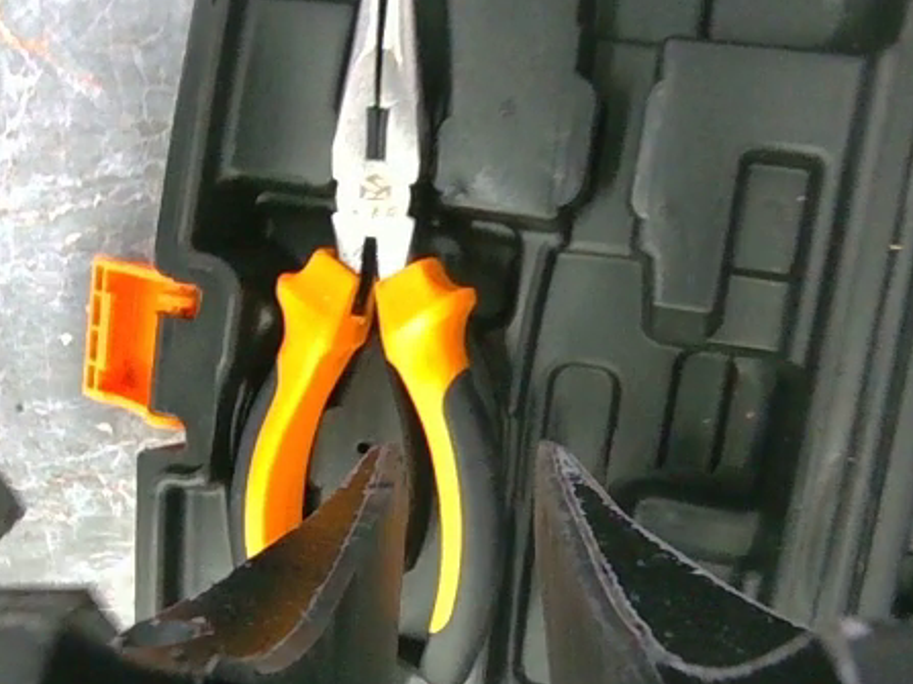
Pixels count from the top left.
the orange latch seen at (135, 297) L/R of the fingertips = left
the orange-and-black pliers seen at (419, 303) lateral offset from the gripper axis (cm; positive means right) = -1
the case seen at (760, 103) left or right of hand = right
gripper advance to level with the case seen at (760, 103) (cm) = 6
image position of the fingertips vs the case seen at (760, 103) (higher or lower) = lower
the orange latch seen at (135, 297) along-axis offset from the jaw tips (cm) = 7
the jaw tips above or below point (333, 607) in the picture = above
